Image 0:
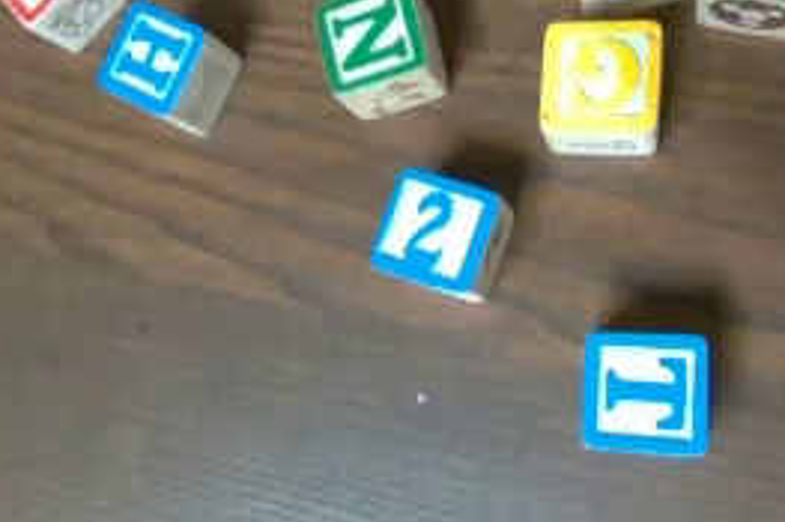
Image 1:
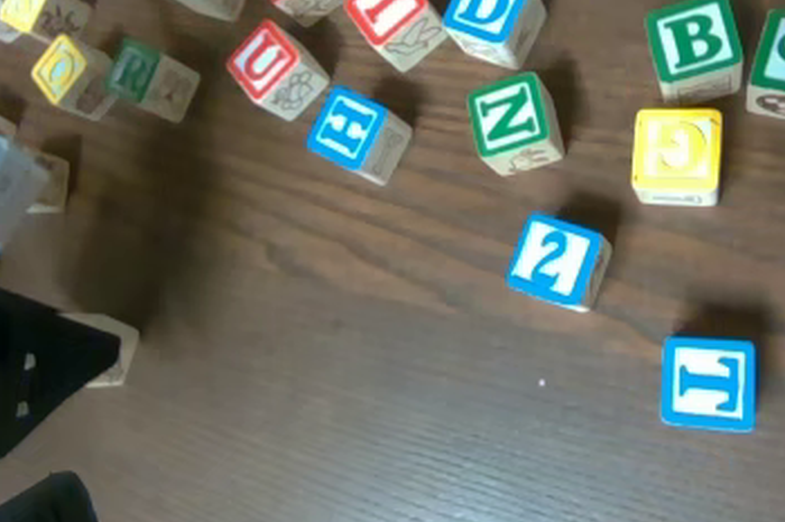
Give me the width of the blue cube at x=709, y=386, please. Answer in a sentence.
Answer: A grasp on the blue cube at x=709, y=386 requires a jaw opening of about 31 millimetres.
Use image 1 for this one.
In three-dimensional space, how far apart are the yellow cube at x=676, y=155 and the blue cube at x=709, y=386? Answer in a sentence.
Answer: Measured in 3D, the distance from the yellow cube at x=676, y=155 to the blue cube at x=709, y=386 is 83 millimetres.
